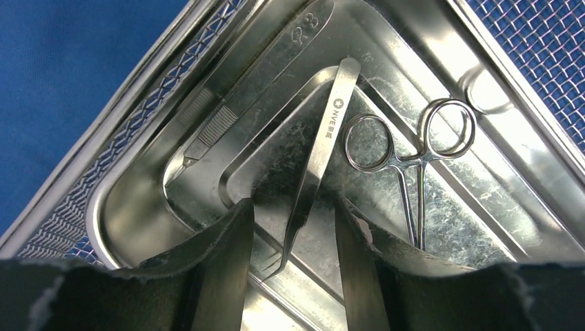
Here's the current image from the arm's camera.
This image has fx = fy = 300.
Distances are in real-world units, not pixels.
Q1. How far is the point at (364, 247) from the point at (513, 164)?
A1. Roughly 10.9 cm in a straight line.

Q2. Would the point at (513, 164) be farther from the viewpoint than the point at (364, 247)? (yes/no)
A2. Yes.

Q3. Give me the direct distance from the point at (57, 101) to the point at (537, 64).
A3. approx 23.1 cm

Q4. The point at (526, 47) is how far from the camera?
A4. The camera is 13.3 cm from the point at (526, 47).

